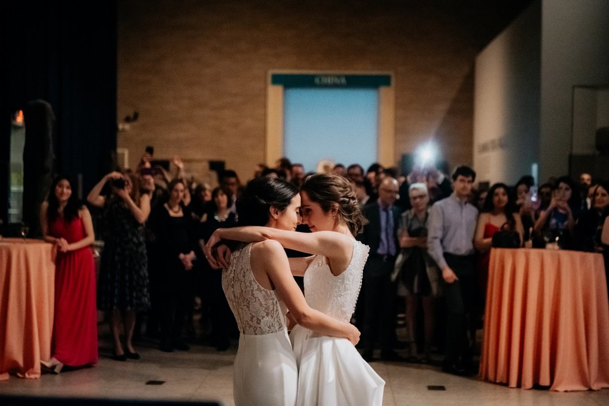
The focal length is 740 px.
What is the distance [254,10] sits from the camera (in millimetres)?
13703

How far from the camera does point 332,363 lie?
2.52m

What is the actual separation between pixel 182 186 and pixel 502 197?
285cm

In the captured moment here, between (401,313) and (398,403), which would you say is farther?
(401,313)

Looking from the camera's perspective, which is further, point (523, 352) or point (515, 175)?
point (515, 175)

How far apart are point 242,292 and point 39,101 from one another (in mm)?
6449

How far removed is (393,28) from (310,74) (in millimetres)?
1737

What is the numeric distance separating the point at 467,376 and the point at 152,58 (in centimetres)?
989

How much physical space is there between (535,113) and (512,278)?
458cm

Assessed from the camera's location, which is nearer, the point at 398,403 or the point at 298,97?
the point at 398,403

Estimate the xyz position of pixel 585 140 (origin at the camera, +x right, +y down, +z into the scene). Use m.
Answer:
(3.45, -0.76, 9.09)

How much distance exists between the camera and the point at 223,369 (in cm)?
585

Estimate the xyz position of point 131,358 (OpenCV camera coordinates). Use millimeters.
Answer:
(-1457, 1316, 6246)

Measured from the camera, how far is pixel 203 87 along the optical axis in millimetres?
13766

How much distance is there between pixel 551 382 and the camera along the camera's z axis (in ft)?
17.3

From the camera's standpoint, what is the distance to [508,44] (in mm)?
10656

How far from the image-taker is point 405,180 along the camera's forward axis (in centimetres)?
781

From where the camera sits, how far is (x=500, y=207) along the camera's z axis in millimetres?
6137

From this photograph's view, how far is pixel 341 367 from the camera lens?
99.0 inches

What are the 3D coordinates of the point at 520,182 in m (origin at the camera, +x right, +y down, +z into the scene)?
(2.23, -0.21, 7.66)

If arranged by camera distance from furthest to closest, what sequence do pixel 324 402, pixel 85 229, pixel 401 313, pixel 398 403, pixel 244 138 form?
1. pixel 244 138
2. pixel 401 313
3. pixel 85 229
4. pixel 398 403
5. pixel 324 402

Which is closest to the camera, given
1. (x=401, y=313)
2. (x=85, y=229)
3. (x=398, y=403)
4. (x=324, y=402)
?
(x=324, y=402)

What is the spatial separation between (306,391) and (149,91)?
12.0 metres
